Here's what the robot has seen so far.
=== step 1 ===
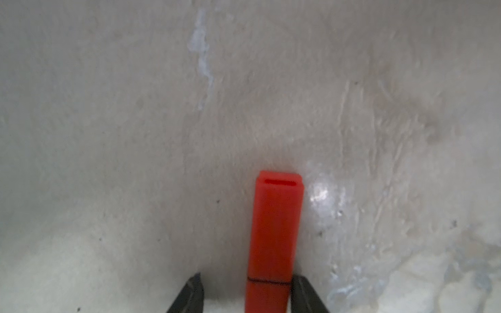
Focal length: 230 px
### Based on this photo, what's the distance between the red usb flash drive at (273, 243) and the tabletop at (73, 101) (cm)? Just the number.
8.2

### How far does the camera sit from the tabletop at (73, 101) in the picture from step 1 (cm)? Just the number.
7.7

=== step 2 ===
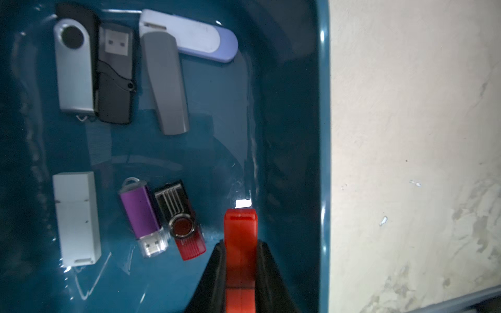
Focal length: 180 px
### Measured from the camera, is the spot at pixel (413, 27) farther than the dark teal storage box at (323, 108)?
Yes.

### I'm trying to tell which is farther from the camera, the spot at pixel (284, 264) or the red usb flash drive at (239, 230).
spot at pixel (284, 264)

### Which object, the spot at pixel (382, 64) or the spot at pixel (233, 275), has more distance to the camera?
spot at pixel (382, 64)

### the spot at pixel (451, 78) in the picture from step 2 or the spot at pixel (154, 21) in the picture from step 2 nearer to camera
spot at pixel (154, 21) in the picture from step 2

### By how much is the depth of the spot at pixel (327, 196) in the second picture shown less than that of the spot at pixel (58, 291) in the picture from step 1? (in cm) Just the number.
2.2

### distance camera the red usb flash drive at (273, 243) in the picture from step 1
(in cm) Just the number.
8.0

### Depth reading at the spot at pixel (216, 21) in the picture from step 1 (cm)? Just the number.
7.1

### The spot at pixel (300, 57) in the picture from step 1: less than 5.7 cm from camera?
No.

